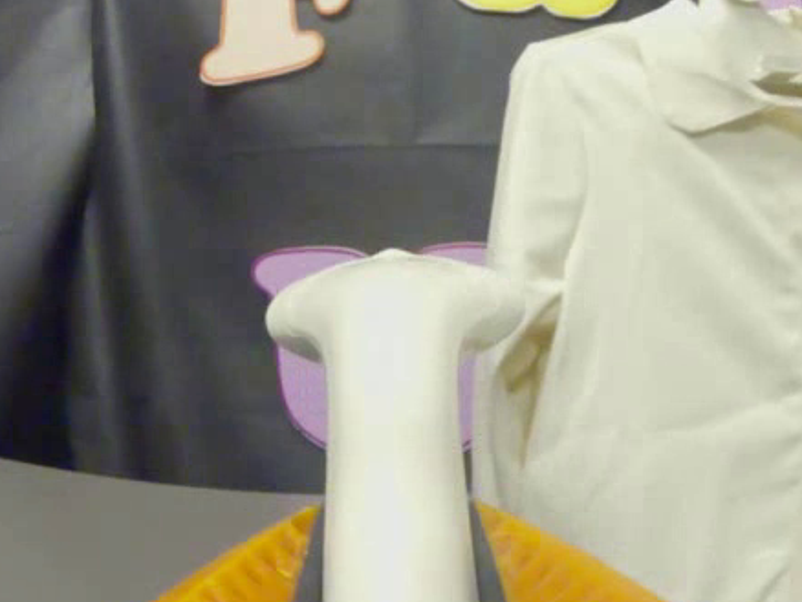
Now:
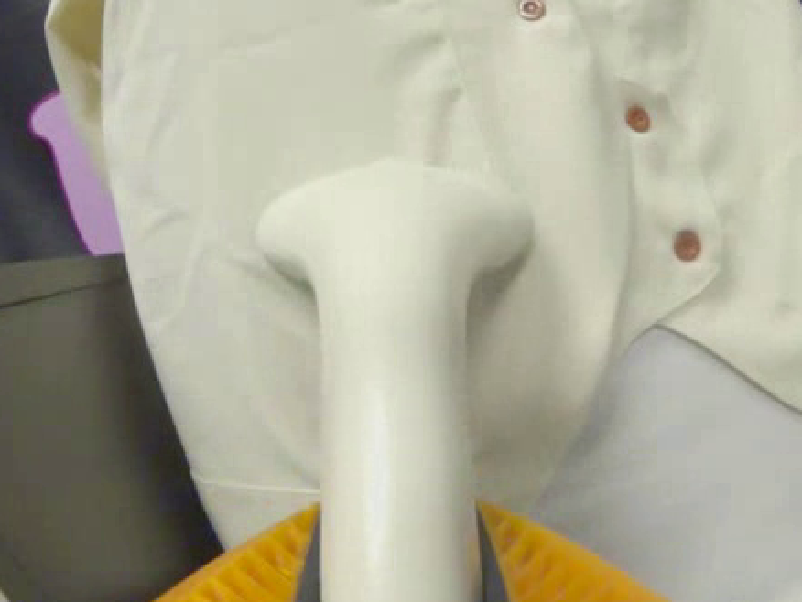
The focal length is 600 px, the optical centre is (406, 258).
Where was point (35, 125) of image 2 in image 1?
[259, 275]
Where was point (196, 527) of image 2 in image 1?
out of view
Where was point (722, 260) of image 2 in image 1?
out of view
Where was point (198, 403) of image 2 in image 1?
out of view
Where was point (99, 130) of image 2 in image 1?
[523, 460]
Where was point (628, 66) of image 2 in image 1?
out of view
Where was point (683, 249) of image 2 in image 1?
out of view
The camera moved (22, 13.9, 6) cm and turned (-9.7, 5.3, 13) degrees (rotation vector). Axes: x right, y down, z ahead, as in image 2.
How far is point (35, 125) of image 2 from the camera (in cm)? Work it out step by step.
In image 1: (259, 275)
Lens distortion: too large to triangulate
Depth by eye ≈ 64.2 cm
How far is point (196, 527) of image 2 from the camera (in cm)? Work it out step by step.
In image 1: out of view, so can't triangulate
Depth by eye ≈ 26.3 cm
